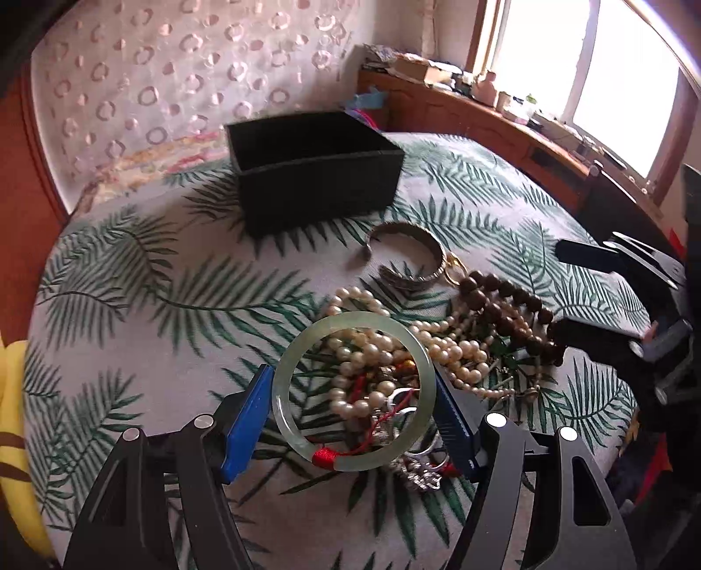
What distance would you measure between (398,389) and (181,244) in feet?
0.63

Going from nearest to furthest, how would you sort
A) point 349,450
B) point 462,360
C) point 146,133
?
point 349,450 < point 462,360 < point 146,133

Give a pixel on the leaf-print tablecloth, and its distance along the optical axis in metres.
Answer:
(132, 281), 0.158 metres

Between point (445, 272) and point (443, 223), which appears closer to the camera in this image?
point (445, 272)

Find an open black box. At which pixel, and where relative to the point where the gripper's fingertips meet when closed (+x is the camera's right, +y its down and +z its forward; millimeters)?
(313, 169), offset (-24, -121, 34)

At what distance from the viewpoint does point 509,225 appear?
0.811 feet

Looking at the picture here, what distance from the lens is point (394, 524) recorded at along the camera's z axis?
0.308 feet

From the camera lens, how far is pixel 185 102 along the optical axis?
3.952 feet

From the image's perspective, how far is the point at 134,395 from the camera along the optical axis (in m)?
0.11

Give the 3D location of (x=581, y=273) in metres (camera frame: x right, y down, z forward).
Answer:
(0.264, -0.029, 0.222)

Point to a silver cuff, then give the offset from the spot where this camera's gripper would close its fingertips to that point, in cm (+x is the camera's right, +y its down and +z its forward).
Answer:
[408,263], offset (4.3, -6.0, 6.2)

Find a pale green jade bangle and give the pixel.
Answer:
[353,391]

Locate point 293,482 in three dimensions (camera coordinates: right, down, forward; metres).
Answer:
(-0.026, 0.087, 0.103)

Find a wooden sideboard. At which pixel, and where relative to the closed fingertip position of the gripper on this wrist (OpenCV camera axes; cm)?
(504, 127), offset (77.0, -88.3, 84.8)

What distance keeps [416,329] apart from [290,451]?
0.313 ft

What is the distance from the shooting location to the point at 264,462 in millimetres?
107

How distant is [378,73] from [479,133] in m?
0.99

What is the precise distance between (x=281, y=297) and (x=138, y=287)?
11.6 cm

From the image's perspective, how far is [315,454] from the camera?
3.51 inches

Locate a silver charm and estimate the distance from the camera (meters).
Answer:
(416,472), 0.104 meters

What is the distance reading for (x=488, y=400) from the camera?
13.5cm

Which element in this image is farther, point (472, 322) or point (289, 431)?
point (472, 322)

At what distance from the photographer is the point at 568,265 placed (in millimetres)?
224
